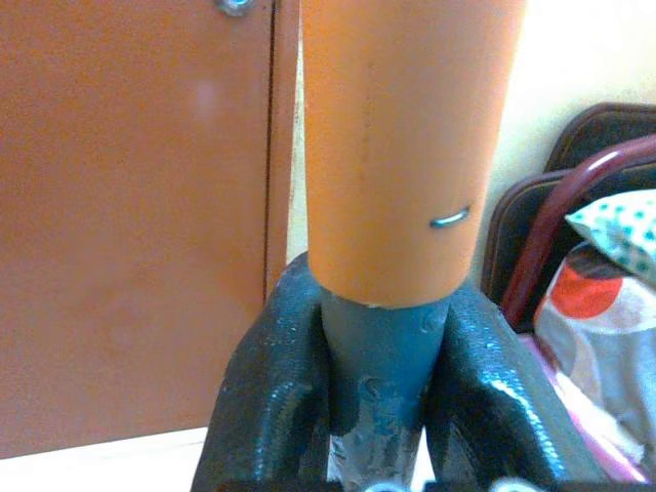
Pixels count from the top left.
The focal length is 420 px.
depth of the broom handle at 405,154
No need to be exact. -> Somewhere near 54 mm.
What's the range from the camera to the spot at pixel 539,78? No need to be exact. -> Depth: 748 mm.
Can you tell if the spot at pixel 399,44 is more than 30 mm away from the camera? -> Yes
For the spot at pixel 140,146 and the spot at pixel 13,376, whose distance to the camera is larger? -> I think the spot at pixel 13,376.
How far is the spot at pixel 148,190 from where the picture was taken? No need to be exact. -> It's about 642 mm away.
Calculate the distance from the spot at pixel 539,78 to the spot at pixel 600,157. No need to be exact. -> About 178 mm.
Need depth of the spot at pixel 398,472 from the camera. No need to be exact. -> 83 mm, roughly.
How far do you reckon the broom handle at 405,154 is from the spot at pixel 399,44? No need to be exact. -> Around 13 mm.
